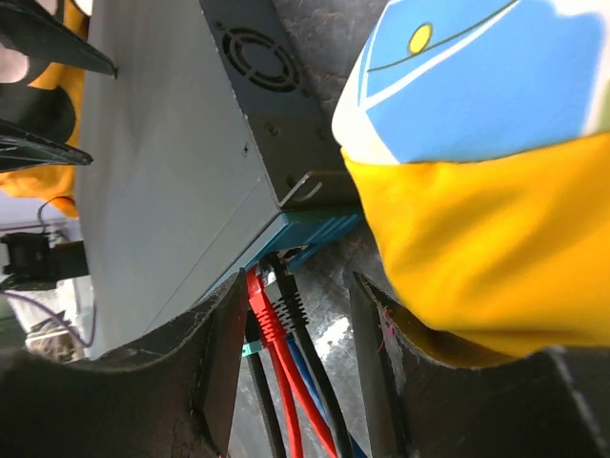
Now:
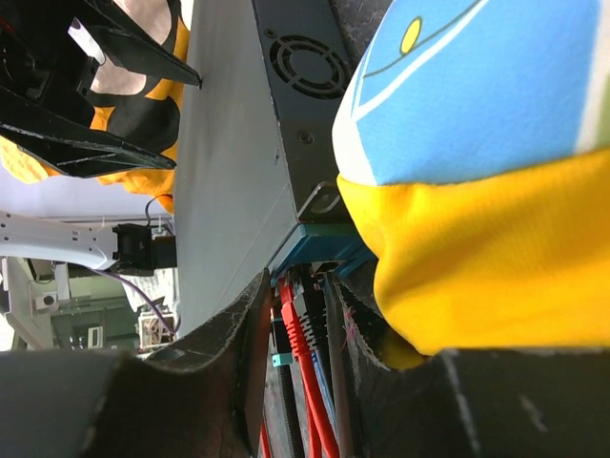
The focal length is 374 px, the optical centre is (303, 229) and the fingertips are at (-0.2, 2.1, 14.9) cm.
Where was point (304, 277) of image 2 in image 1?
[275, 264]
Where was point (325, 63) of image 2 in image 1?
[274, 57]
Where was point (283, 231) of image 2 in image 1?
[259, 221]
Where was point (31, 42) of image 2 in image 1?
out of view
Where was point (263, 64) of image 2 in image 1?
[218, 56]
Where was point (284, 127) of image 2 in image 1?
[252, 119]
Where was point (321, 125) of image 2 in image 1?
[283, 117]
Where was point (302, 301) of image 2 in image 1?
[276, 287]
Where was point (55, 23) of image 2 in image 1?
out of view
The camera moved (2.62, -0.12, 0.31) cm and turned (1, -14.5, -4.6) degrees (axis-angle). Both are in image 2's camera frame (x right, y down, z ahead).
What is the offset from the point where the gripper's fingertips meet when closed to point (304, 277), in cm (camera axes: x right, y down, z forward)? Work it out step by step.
Match in image 1: (275, 264)
Lens distortion: small
With the camera's turn undone = (275, 264) rotated by (-1, 14.5, 4.6) degrees = (367, 273)
Parallax in x = 367 - 304 = 63 px
Pixels from centre = 367 - 303 = 64 px
Depth = (focal length * move right - pixels from centre * move ahead) / parallax = (374 * 2.62 - 64 * 0.31) / 63 = (979.88 - 19.84) / 63 = 960.04 / 63 = 15.2 cm
Right of the camera = (x - centre x) * depth / focal length = (304 - 303) * 15.2 / 374 = 0.0 cm
Down from the camera = (y - centre y) * depth / focal length = (277 - 229) * 15.2 / 374 = 2.0 cm
From the fingertips = (right, down, depth) - fingertips = (0.0, 2.0, 15.2) - (-0.2, 2.1, 14.9) = (0.2, -0.1, 0.3) cm
Between the fingers? yes
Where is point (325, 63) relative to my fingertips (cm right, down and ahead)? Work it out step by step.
Match in image 1: (274, 57)
Lens distortion: small
With the camera's turn undone = (274, 57) rotated by (-1, 14.5, 4.6) degrees = (383, 64)
Parallax in x = 383 - 325 = 58 px
Pixels from centre = 383 - 303 = 80 px
Depth = (focal length * move right - pixels from centre * move ahead) / parallax = (374 * 2.62 - 80 * 0.31) / 58 = (979.88 - 24.8) / 58 = 955.08 / 58 = 16.5 cm
Right of the camera = (x - centre x) * depth / focal length = (325 - 303) * 16.5 / 374 = 1.0 cm
Down from the camera = (y - centre y) * depth / focal length = (63 - 229) * 16.5 / 374 = -7.3 cm
From the fingertips = (right, down, depth) - fingertips = (1.0, -7.3, 16.5) - (-0.2, 2.1, 14.9) = (1.2, -9.4, 1.6) cm
Between the fingers? no
